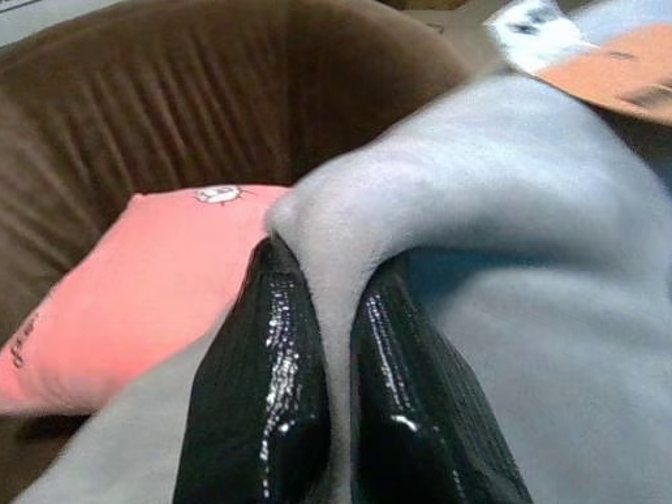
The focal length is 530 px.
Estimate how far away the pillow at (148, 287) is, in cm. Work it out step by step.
Physical span ≈ 35.2 cm
Edges: (38, 414), (237, 187)
Span in the image = √((237 − 38)² + (414 − 187)²) = 302 px
Depth = focal length × physical span / span in the image = 530 × 35.2 / 302 = 61.8 cm
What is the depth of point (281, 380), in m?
0.063
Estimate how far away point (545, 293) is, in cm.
10.5
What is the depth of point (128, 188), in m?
0.805
